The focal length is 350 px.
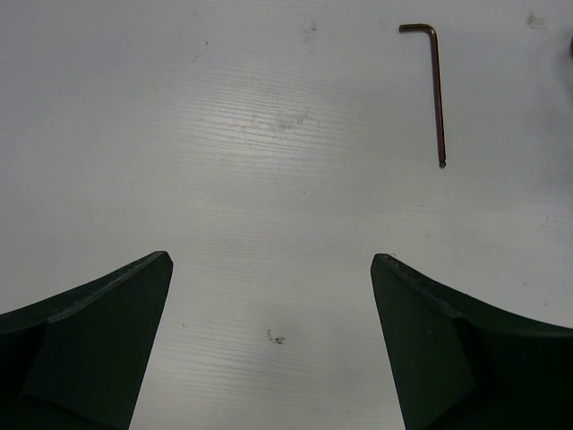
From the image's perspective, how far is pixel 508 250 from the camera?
0.979 feet

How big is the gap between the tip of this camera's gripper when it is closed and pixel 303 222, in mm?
156

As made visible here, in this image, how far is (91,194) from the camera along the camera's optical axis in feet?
1.01

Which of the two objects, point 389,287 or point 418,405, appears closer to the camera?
point 418,405

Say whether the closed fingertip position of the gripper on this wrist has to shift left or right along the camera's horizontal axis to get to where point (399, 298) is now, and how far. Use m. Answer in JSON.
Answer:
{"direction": "right", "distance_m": 0.044}

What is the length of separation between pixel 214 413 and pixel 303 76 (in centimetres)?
30.3

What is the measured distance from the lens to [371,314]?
0.30 metres

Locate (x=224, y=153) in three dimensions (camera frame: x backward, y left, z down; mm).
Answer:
(-305, 52, -58)

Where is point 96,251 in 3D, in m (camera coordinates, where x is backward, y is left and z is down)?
(-0.307, 0.165, 0.027)

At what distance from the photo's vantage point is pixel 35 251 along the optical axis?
308 mm

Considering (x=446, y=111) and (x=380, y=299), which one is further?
(x=446, y=111)

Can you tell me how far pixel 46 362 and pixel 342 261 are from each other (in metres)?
0.25

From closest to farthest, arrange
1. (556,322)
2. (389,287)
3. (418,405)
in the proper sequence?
(418,405), (389,287), (556,322)

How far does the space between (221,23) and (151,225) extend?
18.8 cm

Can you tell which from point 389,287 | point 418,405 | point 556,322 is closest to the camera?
point 418,405

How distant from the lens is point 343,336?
30.1 cm

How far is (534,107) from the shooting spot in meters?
0.30

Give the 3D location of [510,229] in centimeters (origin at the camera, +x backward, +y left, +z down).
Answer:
(-29.9, -19.6, 0.8)

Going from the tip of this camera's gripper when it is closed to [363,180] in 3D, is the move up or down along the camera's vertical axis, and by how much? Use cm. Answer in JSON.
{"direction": "up", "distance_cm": 5.2}

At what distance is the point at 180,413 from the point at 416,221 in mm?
264

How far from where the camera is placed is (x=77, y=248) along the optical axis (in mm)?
307

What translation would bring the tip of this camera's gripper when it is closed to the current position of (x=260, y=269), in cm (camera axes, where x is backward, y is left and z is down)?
(-15.4, 1.4, 2.5)

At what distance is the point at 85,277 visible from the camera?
30.6 centimetres

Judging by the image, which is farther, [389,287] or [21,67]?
[21,67]

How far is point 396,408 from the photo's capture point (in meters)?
0.30

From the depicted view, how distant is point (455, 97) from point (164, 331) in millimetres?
325

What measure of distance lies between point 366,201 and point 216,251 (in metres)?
0.14
